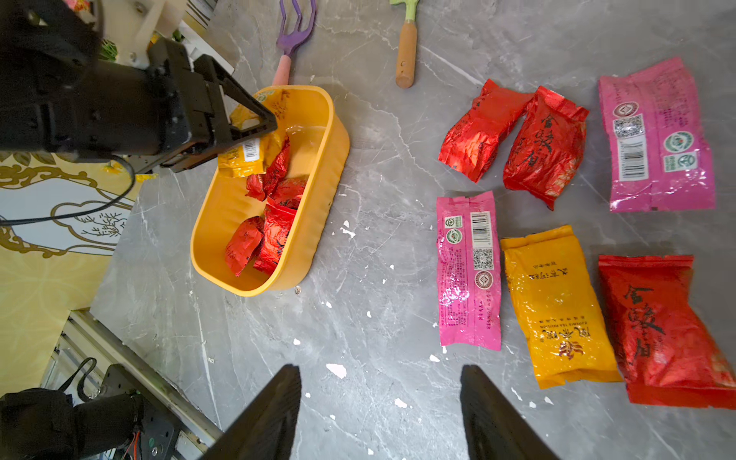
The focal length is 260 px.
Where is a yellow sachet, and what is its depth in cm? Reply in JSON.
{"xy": [553, 294], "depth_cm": 20.1}
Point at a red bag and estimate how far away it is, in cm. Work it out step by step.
Location: (545, 158)
Opposite edges: (527, 190), (570, 101)
Size in the image = sqrt((570 - 527)^2 + (190 - 101)^2) = 99 px
True size ≈ 8.9 cm
Distance = focal length * true size / size in the image = 260 * 8.9 / 99 = 23.4 cm
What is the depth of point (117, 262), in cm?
51.2
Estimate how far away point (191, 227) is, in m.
0.45
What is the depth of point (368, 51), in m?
0.39
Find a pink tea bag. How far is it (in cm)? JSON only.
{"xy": [469, 269], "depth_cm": 22.8}
